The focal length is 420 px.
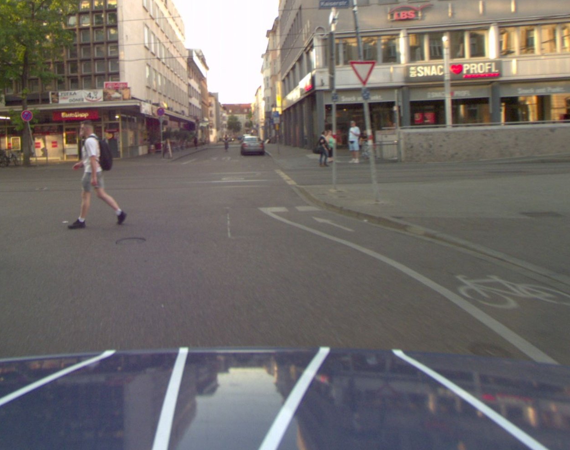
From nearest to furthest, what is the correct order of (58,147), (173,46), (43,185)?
(43,185)
(58,147)
(173,46)

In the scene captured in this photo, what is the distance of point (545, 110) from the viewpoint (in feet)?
103

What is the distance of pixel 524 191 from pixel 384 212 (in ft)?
13.7

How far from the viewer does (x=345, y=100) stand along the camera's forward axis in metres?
26.2

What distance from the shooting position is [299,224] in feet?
25.3

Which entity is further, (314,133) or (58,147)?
(314,133)

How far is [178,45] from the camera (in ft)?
147

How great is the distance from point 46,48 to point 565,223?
24.0 metres

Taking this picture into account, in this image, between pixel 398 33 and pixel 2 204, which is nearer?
pixel 2 204

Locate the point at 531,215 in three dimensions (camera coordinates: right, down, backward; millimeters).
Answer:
(3968, -266, -8350)

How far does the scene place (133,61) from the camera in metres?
25.4

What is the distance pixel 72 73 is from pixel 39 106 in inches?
293

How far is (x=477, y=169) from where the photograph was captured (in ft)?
57.6

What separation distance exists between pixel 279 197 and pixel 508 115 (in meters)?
26.0

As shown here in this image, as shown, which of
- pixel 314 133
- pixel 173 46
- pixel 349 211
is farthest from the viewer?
pixel 173 46

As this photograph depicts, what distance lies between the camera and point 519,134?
19.7m

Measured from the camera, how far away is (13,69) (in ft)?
63.6

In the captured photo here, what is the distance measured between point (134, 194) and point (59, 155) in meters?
17.8

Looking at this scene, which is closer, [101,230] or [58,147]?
[101,230]

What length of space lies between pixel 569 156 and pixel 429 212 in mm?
13875

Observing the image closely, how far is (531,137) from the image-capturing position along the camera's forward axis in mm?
19814

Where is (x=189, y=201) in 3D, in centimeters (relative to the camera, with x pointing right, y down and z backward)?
(-240, -53, -1019)

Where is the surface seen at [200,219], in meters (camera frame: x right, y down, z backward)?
(-1.66, -0.08, -8.03)
